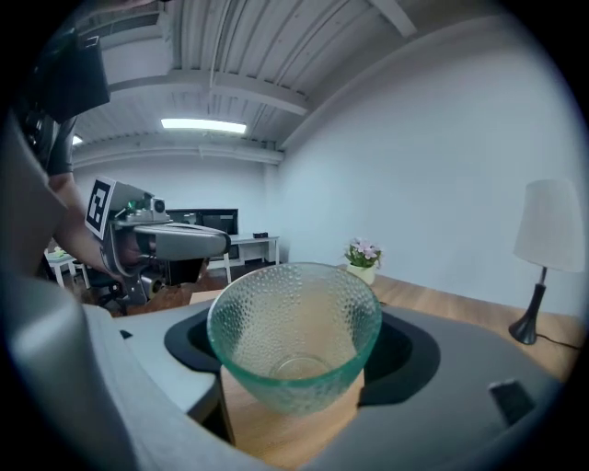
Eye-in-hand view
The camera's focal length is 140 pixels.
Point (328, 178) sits 1.62 m from the camera.
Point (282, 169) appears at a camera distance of 2.70 m.
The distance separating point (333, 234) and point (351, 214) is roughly 0.34 m.
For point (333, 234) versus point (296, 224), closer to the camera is point (333, 234).
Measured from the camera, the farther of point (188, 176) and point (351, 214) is point (188, 176).
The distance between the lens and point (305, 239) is 2.16 m.
